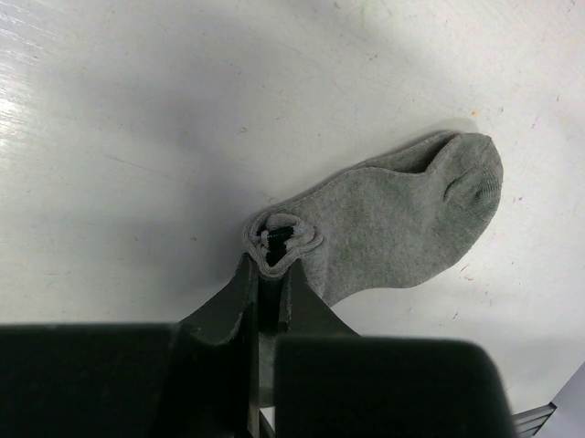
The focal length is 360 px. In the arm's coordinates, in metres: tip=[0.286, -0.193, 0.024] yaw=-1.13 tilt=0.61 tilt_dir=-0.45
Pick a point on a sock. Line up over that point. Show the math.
Sock: pixel (400, 216)
Going straight down, the gripper lands at: (259, 242)
Error right in the picture ≈ 0.073 m
Error up in the picture ≈ 0.001 m
Picture right, in the arm's axes = (cos(yaw), sin(yaw)) = (cos(-1.13), sin(-1.13)) = (0.427, -0.904)
Picture up, in the arm's axes = (-sin(yaw), cos(yaw)) = (0.904, 0.427)
Move = error right × picture right + error up × picture up = 0.073 × (0.427, -0.904) + 0.001 × (0.904, 0.427) = (0.032, -0.066) m
New position = tip + move = (0.286, -0.193) + (0.032, -0.066) = (0.318, -0.259) m
Length of the move = √(0.032² + (-0.066)²) = 0.073 m
Lined up to begin with (within 0.02 m)? 0.073 ≥ 0.02, so no
